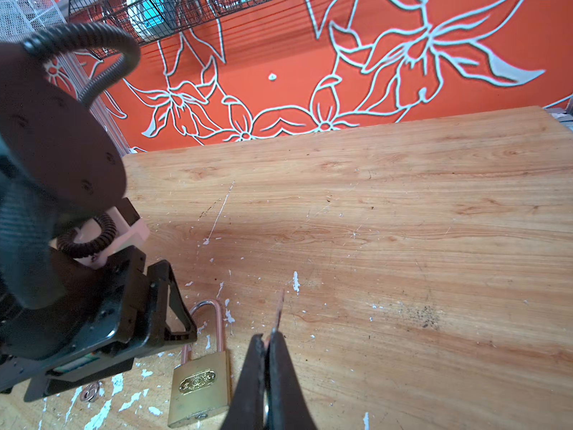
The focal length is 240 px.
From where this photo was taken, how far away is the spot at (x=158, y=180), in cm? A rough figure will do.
The spot at (x=158, y=180) sits about 62 centimeters away.
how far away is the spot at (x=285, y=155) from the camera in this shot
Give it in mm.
The depth is 561 millimeters.
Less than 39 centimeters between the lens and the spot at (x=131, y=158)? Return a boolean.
false
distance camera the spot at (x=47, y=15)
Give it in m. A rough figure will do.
Somewhere near 0.58 meters.
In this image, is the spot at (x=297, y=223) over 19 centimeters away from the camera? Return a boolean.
true
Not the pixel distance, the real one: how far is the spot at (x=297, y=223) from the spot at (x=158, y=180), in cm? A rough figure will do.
Roughly 44 centimeters.
